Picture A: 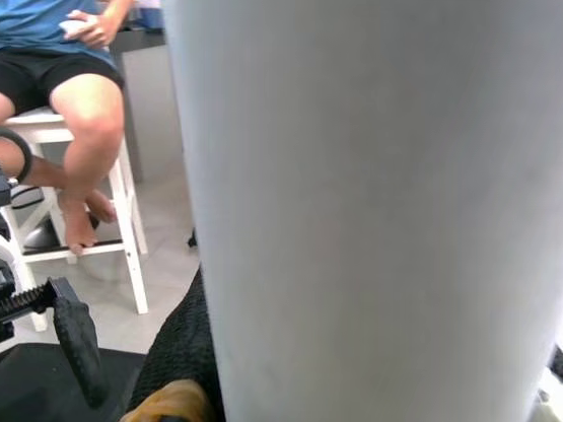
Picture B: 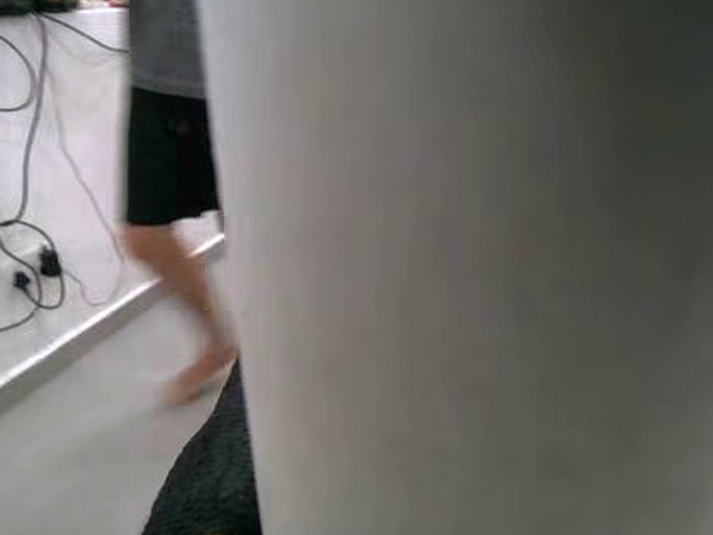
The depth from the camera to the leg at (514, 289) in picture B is 4.7 centimetres.
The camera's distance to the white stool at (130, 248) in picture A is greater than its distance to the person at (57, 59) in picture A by 17.2 centimetres.
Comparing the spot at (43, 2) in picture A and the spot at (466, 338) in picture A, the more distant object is the spot at (43, 2) in picture A.
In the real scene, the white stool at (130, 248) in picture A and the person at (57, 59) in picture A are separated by 49.2 centimetres, point to point.
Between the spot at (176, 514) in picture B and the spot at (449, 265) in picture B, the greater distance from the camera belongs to the spot at (176, 514) in picture B.
